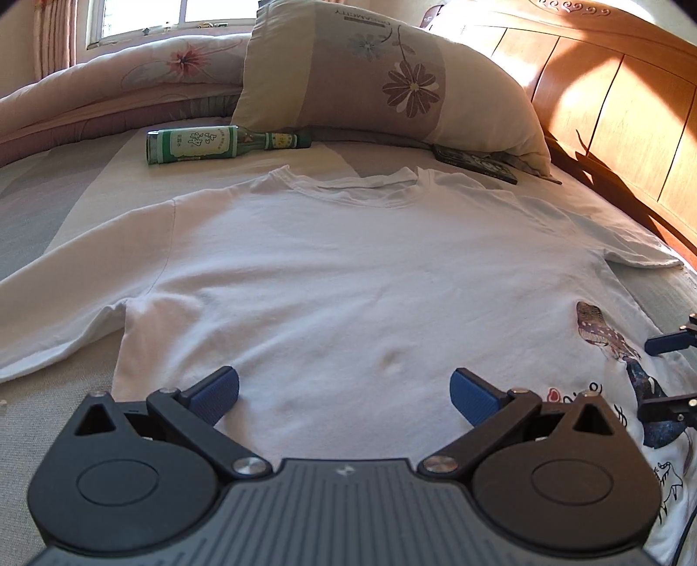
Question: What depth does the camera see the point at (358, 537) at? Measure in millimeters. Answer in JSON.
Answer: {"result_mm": 40}

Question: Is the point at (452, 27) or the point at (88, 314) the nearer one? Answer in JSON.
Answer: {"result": "point at (88, 314)"}

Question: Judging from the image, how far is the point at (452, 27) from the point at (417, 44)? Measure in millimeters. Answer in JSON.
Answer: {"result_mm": 1081}

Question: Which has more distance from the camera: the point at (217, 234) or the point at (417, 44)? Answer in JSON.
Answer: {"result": "point at (417, 44)"}

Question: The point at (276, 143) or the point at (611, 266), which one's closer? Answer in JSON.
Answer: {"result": "point at (611, 266)"}

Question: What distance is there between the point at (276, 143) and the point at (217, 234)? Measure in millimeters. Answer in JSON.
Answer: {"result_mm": 256}

